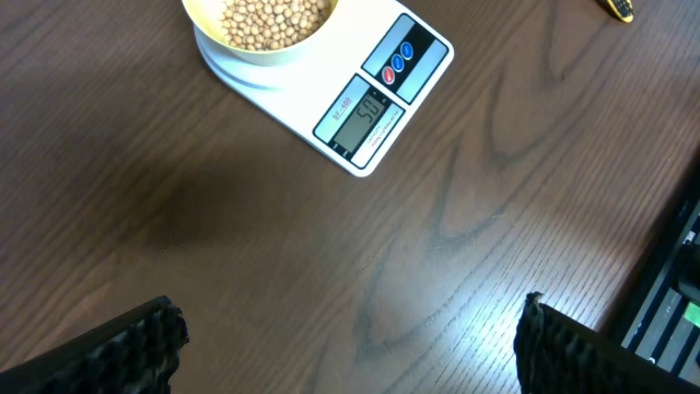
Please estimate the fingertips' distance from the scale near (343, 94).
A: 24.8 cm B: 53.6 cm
A: 24.8 cm
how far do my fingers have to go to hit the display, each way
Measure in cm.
1.5 cm right / 0.4 cm up / 24.4 cm forward
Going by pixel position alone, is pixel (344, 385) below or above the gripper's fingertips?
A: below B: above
A: below
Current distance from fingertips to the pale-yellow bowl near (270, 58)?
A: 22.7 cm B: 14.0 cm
A: 22.7 cm
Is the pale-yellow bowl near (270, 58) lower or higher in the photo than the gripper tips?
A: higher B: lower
A: higher
